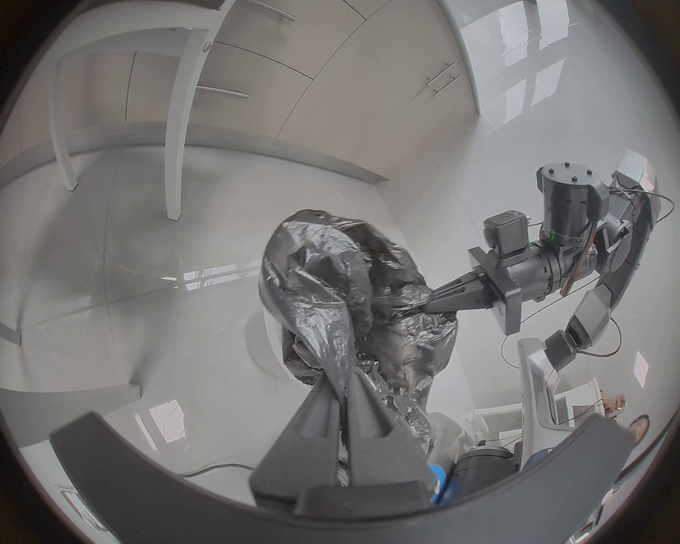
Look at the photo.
(1) Out of pixel (488, 204) and pixel (302, 118), which is closer in?
Solution: pixel (302, 118)
(2) Need depth of pixel (485, 315) from the camera. In cm, please. No need to be exact. Digits only.
Solution: 84
(3) what is distance of pixel (472, 180) to the camera
In cm, please. No need to be exact. Digits only.
Solution: 77
(4) Is the distance from the camera to pixel (448, 378) greater than the distance to pixel (301, 201)? Answer yes or no.
Solution: yes
